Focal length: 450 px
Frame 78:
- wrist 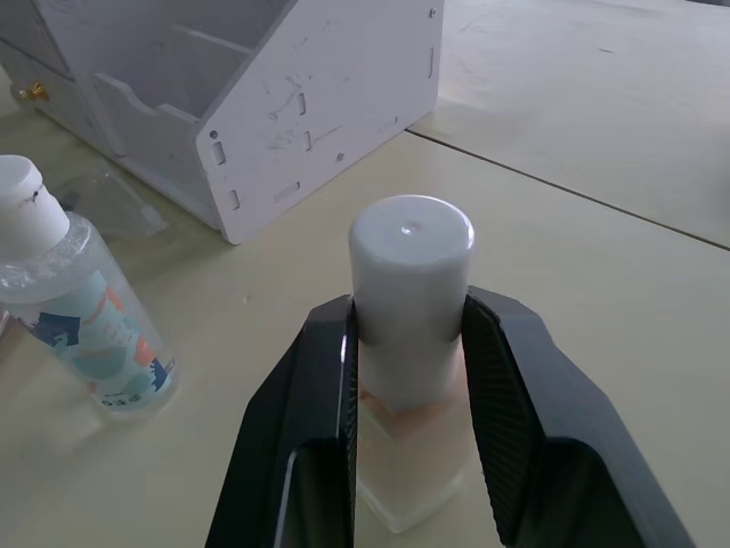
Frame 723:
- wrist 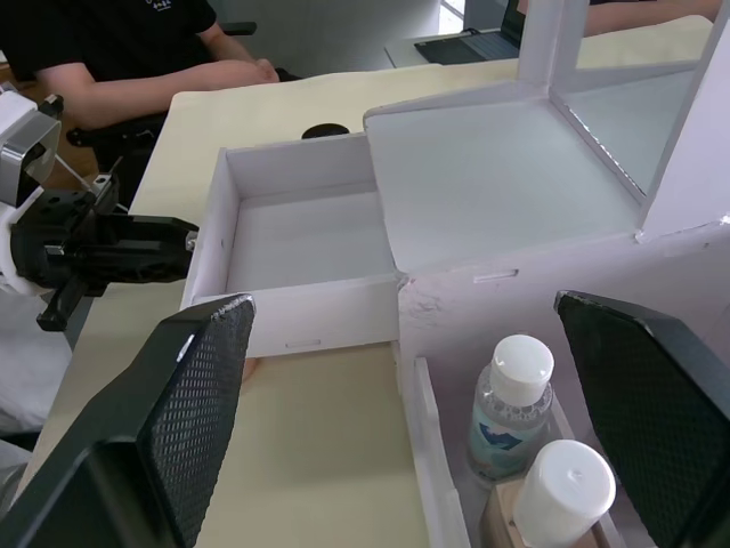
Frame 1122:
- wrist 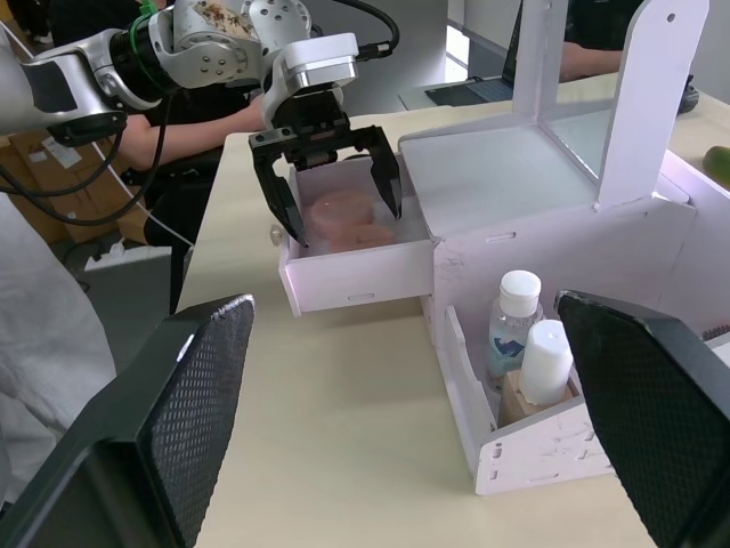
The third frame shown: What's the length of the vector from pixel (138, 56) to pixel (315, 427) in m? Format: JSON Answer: {"value_m": 0.317}
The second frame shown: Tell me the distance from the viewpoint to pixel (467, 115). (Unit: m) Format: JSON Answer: {"value_m": 0.297}
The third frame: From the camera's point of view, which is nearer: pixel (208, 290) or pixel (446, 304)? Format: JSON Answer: {"value": "pixel (446, 304)"}
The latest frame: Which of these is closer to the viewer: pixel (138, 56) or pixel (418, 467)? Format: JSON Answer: {"value": "pixel (418, 467)"}
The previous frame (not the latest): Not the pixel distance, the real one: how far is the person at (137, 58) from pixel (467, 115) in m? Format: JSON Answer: {"value_m": 0.863}
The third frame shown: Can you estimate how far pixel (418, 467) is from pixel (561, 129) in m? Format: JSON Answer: {"value_m": 0.297}
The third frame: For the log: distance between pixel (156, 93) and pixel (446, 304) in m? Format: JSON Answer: {"value_m": 0.295}
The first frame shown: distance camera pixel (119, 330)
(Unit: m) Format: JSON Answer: {"value_m": 0.147}
